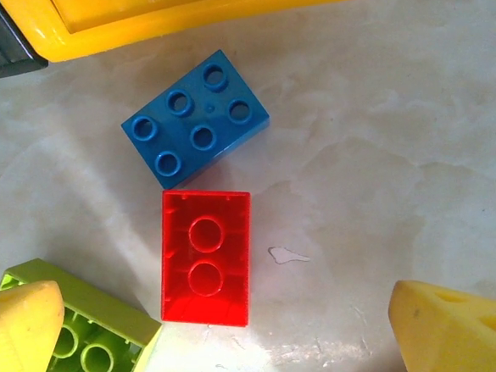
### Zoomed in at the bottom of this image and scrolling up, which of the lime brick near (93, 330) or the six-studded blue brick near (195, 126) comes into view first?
The lime brick

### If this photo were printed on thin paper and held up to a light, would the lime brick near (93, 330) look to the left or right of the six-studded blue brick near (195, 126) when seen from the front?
Left

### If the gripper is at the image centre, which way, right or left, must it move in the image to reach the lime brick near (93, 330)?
Left

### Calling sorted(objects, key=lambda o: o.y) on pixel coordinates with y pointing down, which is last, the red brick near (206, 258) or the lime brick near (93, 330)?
The lime brick

